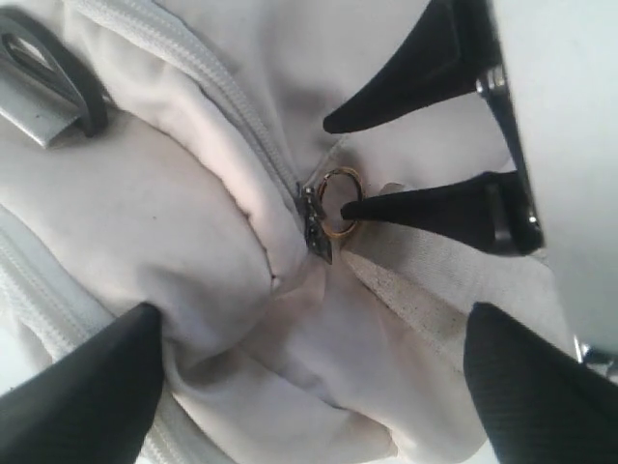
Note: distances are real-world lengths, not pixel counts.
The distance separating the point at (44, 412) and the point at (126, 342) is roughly 2.6 centimeters.
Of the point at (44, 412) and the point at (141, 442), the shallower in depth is the point at (44, 412).
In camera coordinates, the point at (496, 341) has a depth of 10.1 centimeters.
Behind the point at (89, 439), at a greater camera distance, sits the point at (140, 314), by 2.4 centimeters.
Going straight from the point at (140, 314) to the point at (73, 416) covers 3.1 centimeters.
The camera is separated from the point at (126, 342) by 9.8 centimeters.
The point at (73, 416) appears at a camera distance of 7.8 centimeters.
